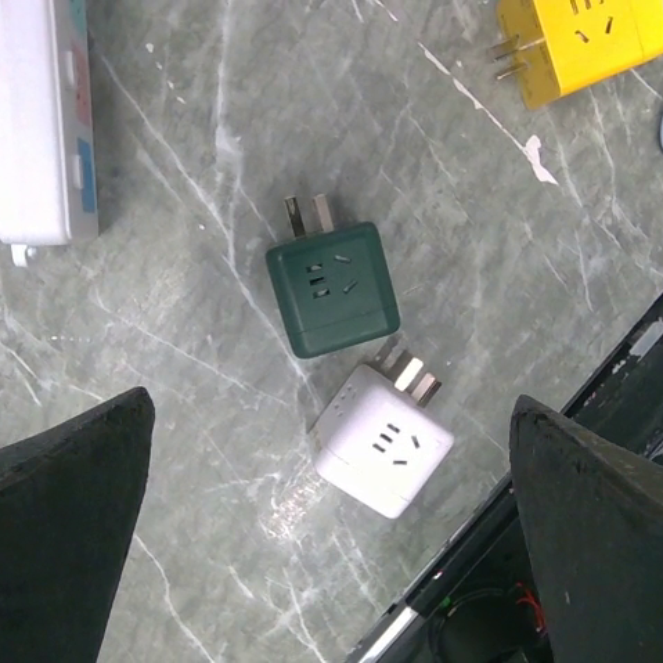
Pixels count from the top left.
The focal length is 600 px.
Q: Discarding the one that sits higher in the picture, which of the dark green cube socket or the white power strip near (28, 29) is kept?
A: the dark green cube socket
Q: If you index the photo as a matrix with rows counted from the top, does the white power strip sit in an earlier row than the dark green cube socket?
A: yes
Q: Suppose the white power strip is to be moved into the dark green cube socket's column of the photo. Is the needed shift toward the right?
A: yes
Q: If this photo were printed on thin paper and viewed from the front, which side would the white power strip be on, right or left?
A: left
